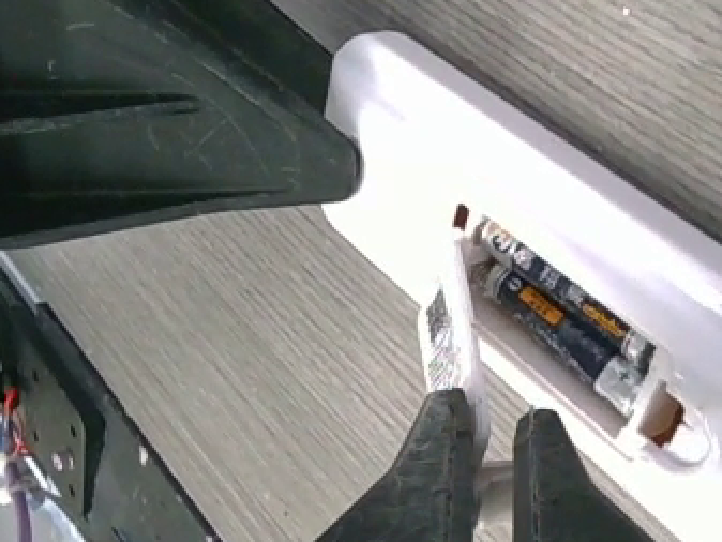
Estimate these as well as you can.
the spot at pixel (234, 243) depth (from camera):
29.9 centimetres
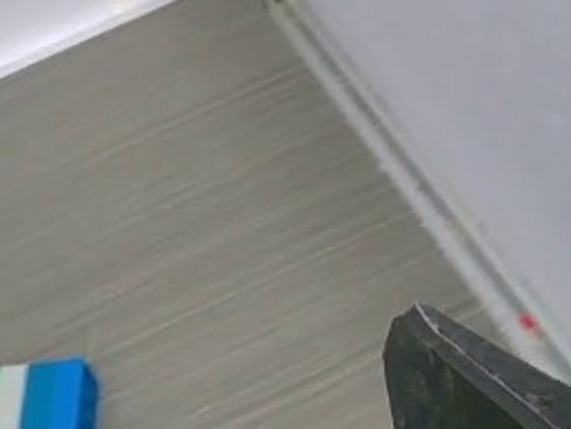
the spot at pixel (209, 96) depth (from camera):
77.4 centimetres
